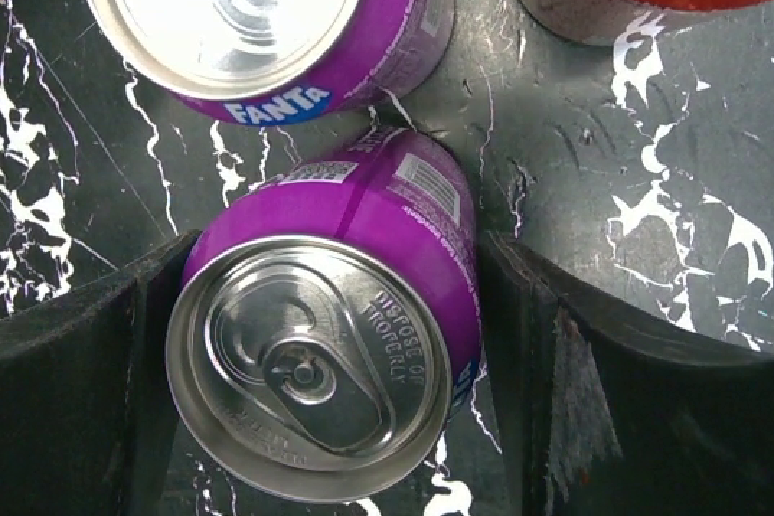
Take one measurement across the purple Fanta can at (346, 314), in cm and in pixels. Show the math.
Actual size ≈ 5.8 cm
Edges: (170, 325), (477, 307)
Apparent size = √((477 - 170)² + (325 - 307)²) = 308 px
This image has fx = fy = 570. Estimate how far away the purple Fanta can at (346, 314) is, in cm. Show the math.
Depth = focal length × actual size / apparent size = 570 × 5.8 / 308 = 10.7 cm
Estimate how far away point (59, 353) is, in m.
0.074
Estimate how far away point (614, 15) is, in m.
0.116
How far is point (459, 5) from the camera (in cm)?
19.9
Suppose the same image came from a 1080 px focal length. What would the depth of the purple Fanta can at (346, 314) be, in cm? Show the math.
Depth = focal length × actual size / apparent size = 1080 × 5.8 / 308 = 20.3 cm
